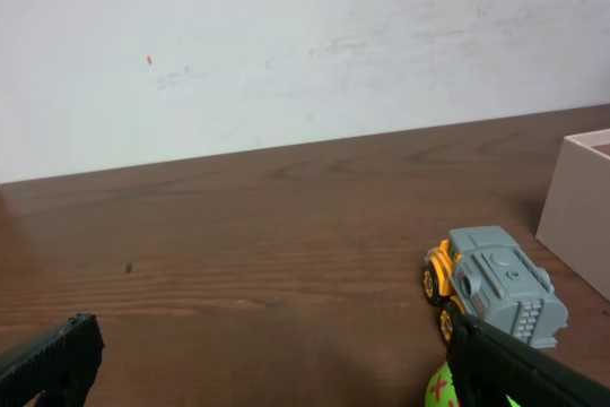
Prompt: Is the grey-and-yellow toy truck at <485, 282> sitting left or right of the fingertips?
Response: Right.

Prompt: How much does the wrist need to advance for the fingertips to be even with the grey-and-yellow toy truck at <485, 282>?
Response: 112 millimeters.

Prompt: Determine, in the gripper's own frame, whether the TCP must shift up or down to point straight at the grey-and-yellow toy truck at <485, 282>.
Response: Down.

